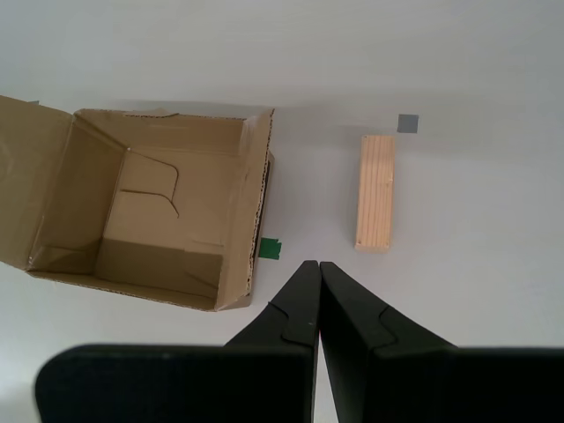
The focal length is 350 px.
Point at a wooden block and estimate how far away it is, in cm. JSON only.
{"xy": [379, 147], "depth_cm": 37.8}
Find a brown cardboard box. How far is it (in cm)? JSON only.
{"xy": [132, 203], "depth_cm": 48.0}
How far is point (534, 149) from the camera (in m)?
0.409
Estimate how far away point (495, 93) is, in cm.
43.1
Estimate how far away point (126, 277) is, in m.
0.460
